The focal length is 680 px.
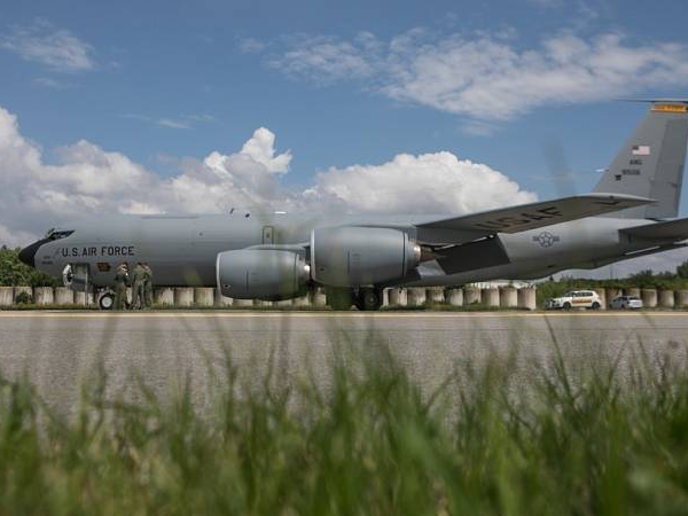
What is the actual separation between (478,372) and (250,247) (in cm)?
1332

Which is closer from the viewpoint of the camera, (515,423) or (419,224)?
(515,423)

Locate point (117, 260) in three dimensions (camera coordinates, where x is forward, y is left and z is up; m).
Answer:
(17.05, 5.69, -0.07)

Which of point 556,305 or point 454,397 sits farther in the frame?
point 556,305

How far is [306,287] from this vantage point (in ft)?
49.3

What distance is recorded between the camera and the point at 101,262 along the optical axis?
17099 mm

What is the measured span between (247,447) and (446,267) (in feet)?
48.3

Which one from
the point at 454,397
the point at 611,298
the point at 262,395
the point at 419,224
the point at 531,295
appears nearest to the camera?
the point at 262,395

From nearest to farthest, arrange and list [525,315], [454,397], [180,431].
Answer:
[180,431], [454,397], [525,315]

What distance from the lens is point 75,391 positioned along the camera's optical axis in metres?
2.87

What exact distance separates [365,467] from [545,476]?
36cm

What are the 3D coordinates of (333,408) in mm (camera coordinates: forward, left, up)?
(1577, 25, -351)

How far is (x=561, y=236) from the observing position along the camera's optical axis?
667 inches

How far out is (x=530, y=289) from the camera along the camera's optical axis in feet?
104

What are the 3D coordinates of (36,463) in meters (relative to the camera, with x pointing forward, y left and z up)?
(1.37, 0.62, -0.42)

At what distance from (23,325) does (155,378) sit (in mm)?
5323

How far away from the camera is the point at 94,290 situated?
17958mm

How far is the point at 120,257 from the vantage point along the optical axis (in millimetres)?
17022

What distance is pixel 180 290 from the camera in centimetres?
2993

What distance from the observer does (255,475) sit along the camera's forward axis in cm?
136

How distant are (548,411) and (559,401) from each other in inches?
9.1

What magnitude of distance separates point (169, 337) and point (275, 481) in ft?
15.8

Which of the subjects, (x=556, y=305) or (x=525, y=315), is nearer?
(x=525, y=315)
